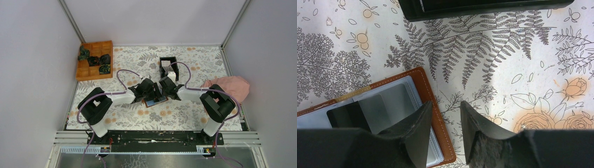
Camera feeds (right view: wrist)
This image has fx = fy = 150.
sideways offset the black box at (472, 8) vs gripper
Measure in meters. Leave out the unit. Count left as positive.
-0.019
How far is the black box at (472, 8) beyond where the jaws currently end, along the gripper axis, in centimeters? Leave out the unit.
3.1
